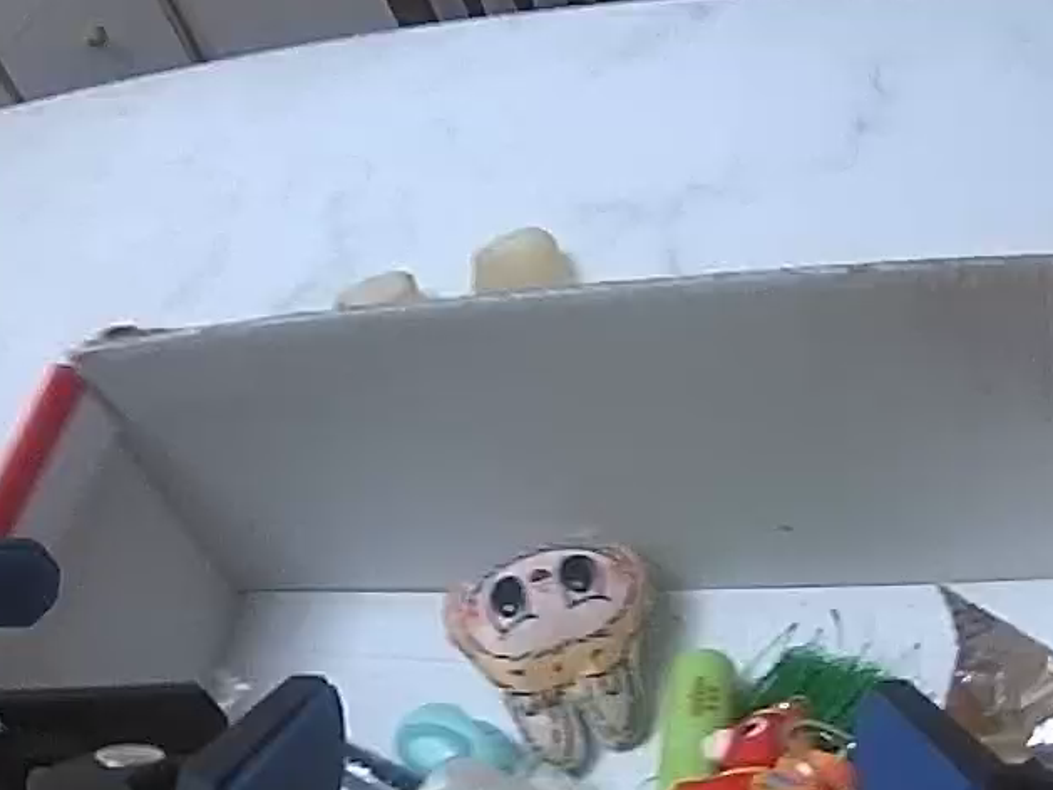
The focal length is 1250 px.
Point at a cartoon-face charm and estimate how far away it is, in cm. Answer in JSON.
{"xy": [553, 626], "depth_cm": 30.6}
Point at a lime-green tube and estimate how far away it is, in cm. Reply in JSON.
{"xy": [702, 693], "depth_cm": 29.3}
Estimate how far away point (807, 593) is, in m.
0.327
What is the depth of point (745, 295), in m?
0.259
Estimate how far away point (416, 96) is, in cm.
56.4
